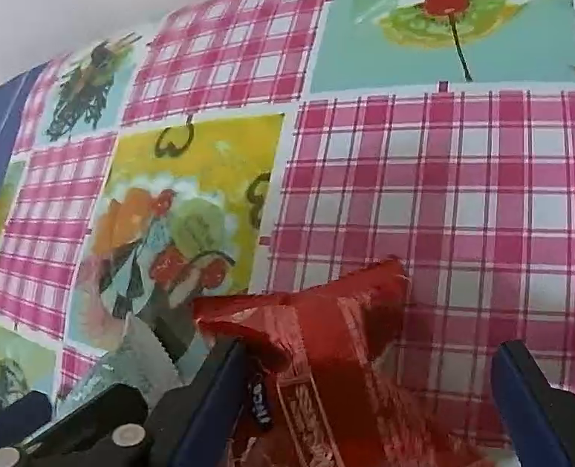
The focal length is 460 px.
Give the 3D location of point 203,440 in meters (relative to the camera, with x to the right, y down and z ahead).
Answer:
(-0.018, 0.040, 0.083)

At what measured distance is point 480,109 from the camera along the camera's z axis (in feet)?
0.494

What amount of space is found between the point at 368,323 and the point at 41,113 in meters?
0.334

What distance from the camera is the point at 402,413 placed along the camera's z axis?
10.2 cm

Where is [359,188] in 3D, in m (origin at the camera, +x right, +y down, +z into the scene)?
(0.026, -0.016, 0.164)

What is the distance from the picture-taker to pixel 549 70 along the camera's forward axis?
141 millimetres

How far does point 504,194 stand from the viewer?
0.137 meters

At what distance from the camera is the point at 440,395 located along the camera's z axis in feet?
0.418

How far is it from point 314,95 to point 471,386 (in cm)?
13.1

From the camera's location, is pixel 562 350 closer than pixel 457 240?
Yes

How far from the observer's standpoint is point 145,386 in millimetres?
162

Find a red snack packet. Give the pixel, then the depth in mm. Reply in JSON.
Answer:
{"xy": [349, 413], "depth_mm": 103}

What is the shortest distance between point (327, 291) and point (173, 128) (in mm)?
146

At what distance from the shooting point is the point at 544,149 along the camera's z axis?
13.4 centimetres

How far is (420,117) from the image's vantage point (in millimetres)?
161

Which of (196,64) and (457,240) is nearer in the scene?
(457,240)

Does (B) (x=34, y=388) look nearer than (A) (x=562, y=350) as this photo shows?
No

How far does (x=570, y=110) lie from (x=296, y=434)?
0.137 metres
